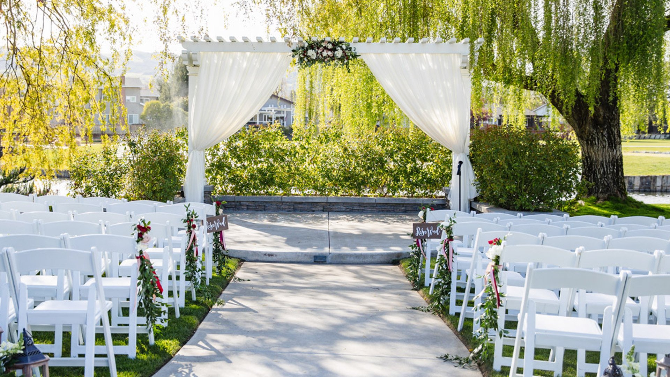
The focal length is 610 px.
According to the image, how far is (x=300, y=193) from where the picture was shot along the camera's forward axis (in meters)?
12.5

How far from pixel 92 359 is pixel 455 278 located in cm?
322

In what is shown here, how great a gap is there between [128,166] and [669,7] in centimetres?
1022

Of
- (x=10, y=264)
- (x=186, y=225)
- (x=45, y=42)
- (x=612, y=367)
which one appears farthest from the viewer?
(x=45, y=42)

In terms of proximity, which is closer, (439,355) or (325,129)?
(439,355)

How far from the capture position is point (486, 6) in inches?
426

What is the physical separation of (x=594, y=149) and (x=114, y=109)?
8914 millimetres

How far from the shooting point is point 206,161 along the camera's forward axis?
39.8 feet

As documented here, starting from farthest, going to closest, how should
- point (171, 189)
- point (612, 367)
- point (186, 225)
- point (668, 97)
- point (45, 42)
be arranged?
point (668, 97), point (171, 189), point (45, 42), point (186, 225), point (612, 367)

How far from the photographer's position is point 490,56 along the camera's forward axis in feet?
35.8

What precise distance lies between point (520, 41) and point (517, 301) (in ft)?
23.9

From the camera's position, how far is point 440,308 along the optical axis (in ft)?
19.0

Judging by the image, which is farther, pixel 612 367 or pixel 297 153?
pixel 297 153

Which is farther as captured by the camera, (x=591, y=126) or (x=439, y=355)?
(x=591, y=126)

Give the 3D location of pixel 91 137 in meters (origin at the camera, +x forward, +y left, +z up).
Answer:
(10.00, 3.96, 0.84)

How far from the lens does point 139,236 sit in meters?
4.52

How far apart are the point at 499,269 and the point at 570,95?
22.1ft

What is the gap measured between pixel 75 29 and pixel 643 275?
835cm

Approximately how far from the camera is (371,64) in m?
10.4

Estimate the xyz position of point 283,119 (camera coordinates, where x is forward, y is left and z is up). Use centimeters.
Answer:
(7012, 584, 783)

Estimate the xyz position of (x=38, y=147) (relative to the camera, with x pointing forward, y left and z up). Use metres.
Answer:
(8.94, 4.31, 0.60)

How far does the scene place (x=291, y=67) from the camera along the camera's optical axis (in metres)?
11.9

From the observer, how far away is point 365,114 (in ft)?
39.7
